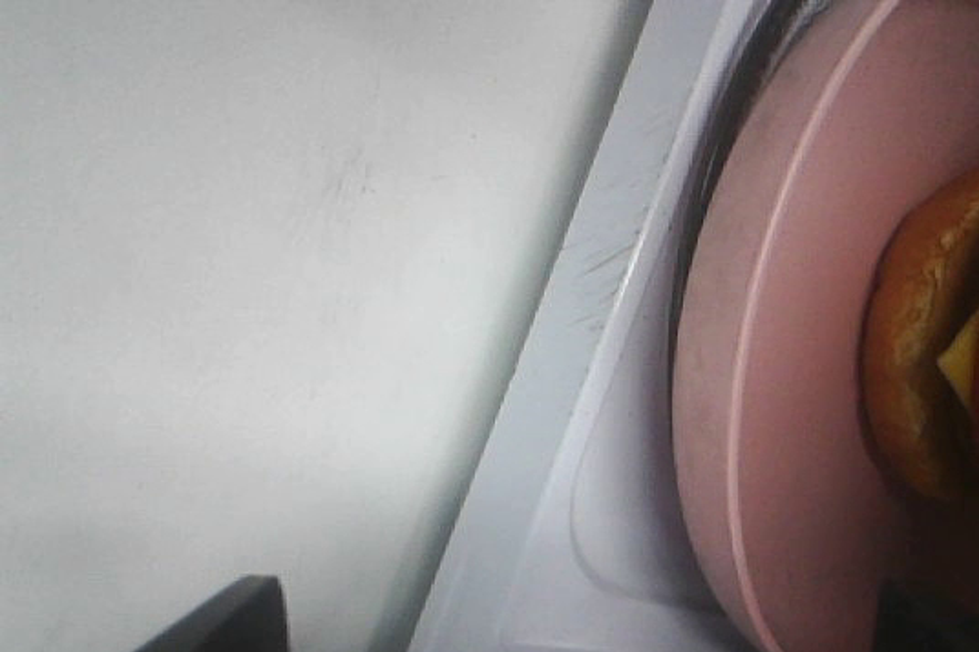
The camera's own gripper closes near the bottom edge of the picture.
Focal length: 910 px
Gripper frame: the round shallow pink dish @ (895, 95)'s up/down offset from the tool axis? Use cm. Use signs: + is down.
-6.1
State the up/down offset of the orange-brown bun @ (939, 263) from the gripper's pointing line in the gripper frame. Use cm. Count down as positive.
-1.9
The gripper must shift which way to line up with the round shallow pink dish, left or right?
right
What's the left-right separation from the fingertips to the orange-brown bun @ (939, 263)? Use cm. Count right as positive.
9.9
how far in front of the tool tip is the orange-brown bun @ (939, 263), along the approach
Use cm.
14.2
